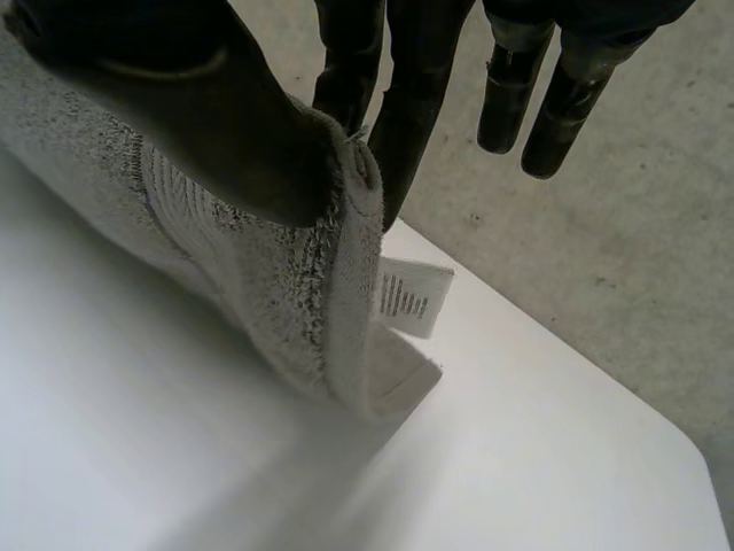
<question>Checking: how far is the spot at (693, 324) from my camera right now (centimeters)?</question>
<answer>roughly 60.5 centimeters</answer>
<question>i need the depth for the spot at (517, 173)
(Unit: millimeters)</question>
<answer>roughly 678 millimeters</answer>
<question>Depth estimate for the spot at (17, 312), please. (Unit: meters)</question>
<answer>roughly 0.300 meters</answer>
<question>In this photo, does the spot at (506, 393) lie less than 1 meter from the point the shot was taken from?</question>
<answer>yes</answer>
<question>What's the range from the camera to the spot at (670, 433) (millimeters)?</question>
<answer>roughly 612 millimeters</answer>
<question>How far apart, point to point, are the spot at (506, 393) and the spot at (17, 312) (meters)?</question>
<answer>roughly 0.456 meters</answer>
